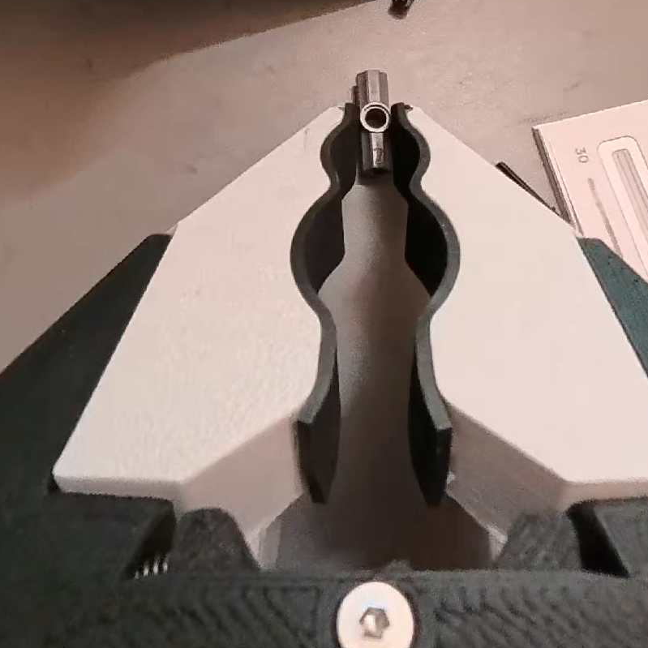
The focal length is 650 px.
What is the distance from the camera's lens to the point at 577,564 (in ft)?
0.204

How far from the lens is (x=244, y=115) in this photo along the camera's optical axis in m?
0.148

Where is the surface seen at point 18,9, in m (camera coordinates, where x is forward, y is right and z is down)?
(0.149, -0.073, -0.077)

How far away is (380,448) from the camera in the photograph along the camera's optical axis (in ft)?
0.481

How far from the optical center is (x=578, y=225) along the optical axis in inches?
5.76

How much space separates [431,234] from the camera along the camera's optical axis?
3.90 inches

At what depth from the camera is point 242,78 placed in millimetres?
148

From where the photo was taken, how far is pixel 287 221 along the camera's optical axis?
0.097 metres

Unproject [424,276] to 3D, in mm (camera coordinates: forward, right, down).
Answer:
(109, 17, -10)

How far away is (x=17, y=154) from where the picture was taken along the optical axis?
148 mm

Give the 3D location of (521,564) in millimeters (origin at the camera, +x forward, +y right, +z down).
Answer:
(62, 17, 19)

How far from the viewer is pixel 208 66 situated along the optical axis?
149 mm
